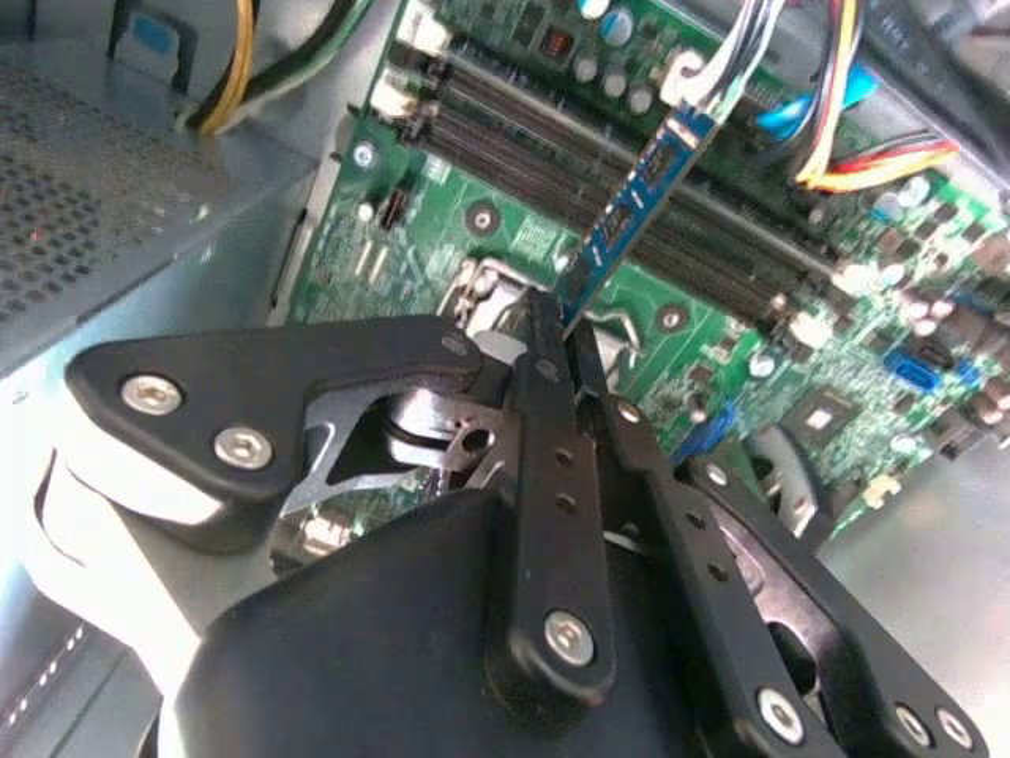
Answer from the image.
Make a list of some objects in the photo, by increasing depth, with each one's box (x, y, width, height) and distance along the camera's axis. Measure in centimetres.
perforated metal box: [0, 43, 311, 352]; 13.7 cm
multicolored wire bundle: [759, 0, 199, 193]; 15.0 cm
multicolored wire bundle: [694, 0, 93, 123]; 15.2 cm
multicolored wire bundle: [185, 0, 187, 134]; 17.7 cm
green motherboard: [289, 0, 721, 529]; 19.6 cm

